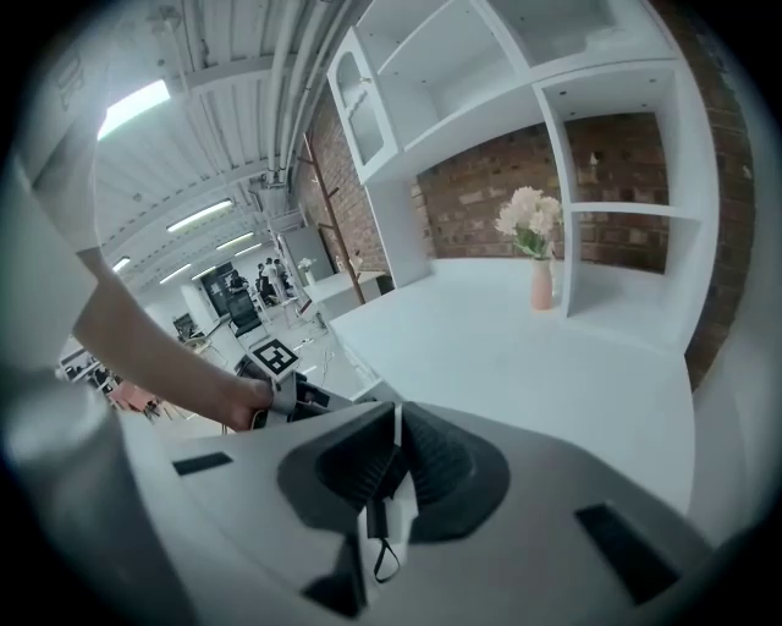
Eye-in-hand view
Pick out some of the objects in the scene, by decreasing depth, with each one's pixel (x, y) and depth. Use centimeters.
1. black office chair: [243, 314], 298.2 cm
2. pink vase: [541, 279], 37.9 cm
3. white flower bouquet: [530, 217], 28.7 cm

